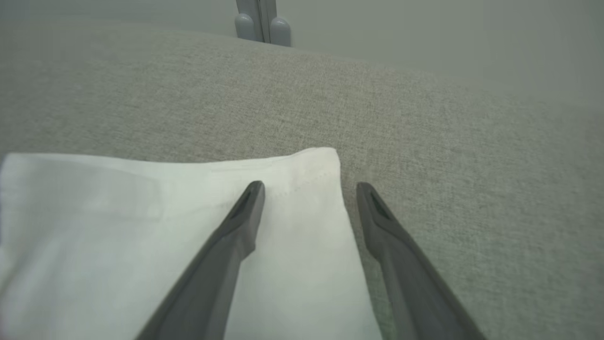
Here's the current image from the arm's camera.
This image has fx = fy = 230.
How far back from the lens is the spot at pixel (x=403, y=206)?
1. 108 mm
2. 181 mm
1
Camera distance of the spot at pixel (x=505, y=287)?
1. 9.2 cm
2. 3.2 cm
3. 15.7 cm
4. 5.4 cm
1
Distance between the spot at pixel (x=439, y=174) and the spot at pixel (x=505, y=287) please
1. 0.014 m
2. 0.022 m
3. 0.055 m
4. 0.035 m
3
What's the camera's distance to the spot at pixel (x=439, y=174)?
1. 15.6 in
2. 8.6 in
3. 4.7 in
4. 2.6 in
3
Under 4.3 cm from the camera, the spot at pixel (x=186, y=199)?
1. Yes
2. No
2
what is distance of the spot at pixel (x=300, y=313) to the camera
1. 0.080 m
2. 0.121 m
1
